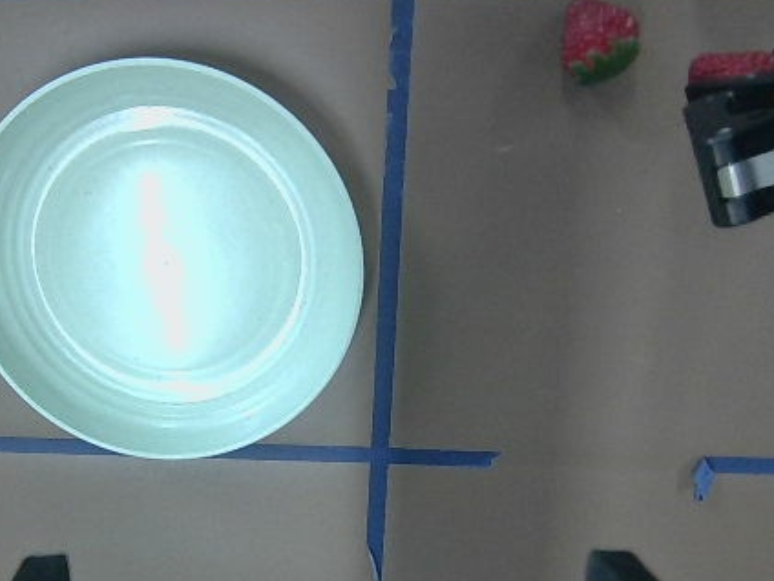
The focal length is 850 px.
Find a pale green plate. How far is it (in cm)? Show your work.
Location: (159, 258)
Endpoints: (159, 59), (159, 457)
Apparent size = 457 - 59 = 398 px
Real size: about 19.5 cm
Depth = focal length * real size / apparent size = 850 * 19.5 / 398 = 41.6 cm
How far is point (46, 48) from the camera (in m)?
0.397
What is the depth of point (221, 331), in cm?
43.4
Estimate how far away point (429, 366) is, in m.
0.440
